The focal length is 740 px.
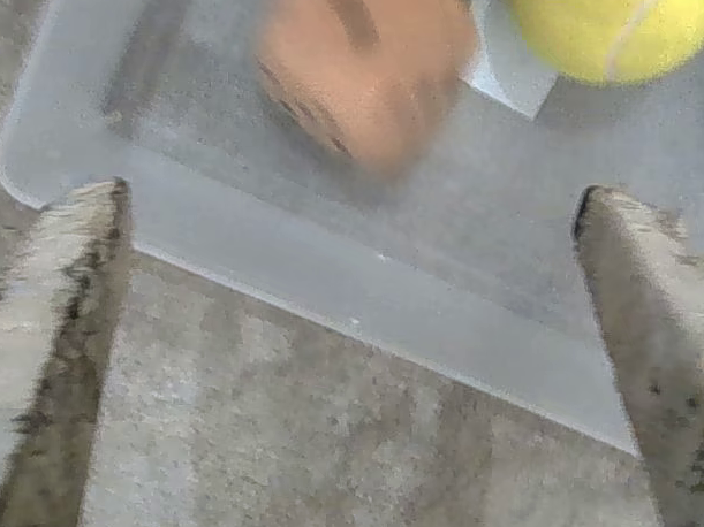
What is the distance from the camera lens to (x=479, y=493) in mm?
328

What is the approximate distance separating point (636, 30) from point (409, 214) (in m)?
0.104

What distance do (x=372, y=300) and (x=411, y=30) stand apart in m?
0.090

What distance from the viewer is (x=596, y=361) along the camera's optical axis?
0.313 metres

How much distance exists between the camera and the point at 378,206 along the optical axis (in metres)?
0.289

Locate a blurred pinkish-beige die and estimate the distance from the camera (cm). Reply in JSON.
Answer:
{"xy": [364, 52], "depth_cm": 22.3}

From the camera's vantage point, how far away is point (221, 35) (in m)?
0.266

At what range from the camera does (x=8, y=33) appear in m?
0.254

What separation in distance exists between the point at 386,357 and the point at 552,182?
0.315 ft

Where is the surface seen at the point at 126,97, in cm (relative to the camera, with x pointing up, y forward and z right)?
(6.1, 26.4, -8.4)

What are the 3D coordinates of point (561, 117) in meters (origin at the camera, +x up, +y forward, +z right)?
(0.056, 0.293, 0.080)

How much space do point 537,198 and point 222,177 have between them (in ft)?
0.407

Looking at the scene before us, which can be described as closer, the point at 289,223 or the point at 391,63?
the point at 391,63

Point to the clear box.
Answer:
(358, 293)

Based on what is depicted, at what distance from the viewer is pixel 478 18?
0.271m

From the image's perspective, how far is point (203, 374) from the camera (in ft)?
0.971

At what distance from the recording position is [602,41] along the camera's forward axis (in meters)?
0.230

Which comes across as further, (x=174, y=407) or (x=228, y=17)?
(x=174, y=407)

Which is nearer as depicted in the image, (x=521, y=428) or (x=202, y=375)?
(x=202, y=375)
